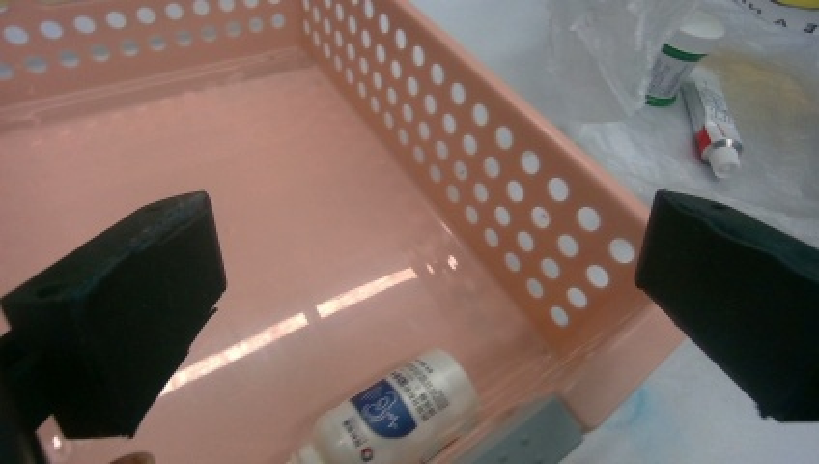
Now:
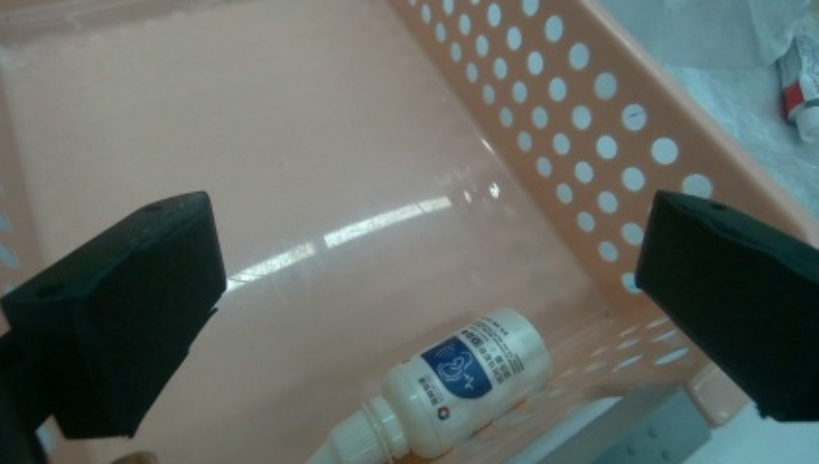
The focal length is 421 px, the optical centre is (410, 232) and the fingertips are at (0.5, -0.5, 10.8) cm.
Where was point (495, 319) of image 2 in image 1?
[423, 359]
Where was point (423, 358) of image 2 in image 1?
[351, 402]
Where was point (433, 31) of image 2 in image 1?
[382, 119]
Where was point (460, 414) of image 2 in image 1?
[384, 454]
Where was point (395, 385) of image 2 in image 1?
[323, 432]
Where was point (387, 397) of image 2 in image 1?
[315, 445]
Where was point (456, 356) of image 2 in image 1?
[382, 397]
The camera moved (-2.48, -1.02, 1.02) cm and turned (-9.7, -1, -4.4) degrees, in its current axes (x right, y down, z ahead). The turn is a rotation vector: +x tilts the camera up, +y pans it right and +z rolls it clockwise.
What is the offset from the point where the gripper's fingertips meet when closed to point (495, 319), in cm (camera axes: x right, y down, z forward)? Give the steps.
Same point in image 1: (423, 359)
Lens distortion: small
Corrected for the turn = (423, 359) rotated by (9.7, 1, 4.4) degrees = (423, 285)
Parallax in x = 423 - 495 = -72 px
Pixels from centre = 423 - 410 = 13 px
Depth = (focal length × move right - pixels from centre × move ahead) / parallax = (421 × (-2.48) - 13 × 1.02) / (-72) = (-1044.08 - 13.26) / (-72) = -1057.34 / (-72) = 14.7 cm
Right of the camera = (x - centre x) × depth / focal length = (495 - 410) × 14.7 / 421 = 3.0 cm
Down from the camera = (y - centre y) × depth / focal length = (319 - 232) × 14.7 / 421 = 3.0 cm
From the fingertips = (right, down, depth) - fingertips = (3.0, 3.0, 14.7) - (0.5, -0.5, 10.8) = (2.5, 3.5, 3.9) cm
Between the fingers? no
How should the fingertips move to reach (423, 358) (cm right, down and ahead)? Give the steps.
Same point in image 1: (351, 402)
Lens distortion: small
Corrected for the turn = (351, 402) rotated by (9.7, 1, 4.4) degrees = (352, 319)
Parallax in x = 352 - 423 = -71 px
Pixels from centre = 352 - 410 = -58 px
Depth = (focal length × move right - pixels from centre × move ahead) / parallax = (421 × (-2.48) - (-58) × 1.02) / (-71) = (-1044.08 - (-59.16)) / (-71) = -984.92 / (-71) = 13.9 cm
Right of the camera = (x - centre x) × depth / focal length = (423 - 410) × 13.9 / 421 = 0.4 cm
Down from the camera = (y - centre y) × depth / focal length = (358 - 232) × 13.9 / 421 = 4.2 cm
From the fingertips = (right, down, depth) - fingertips = (0.4, 4.2, 13.9) - (0.5, -0.5, 10.8) = (-0.1, 4.7, 3.1) cm
Between the fingers? no
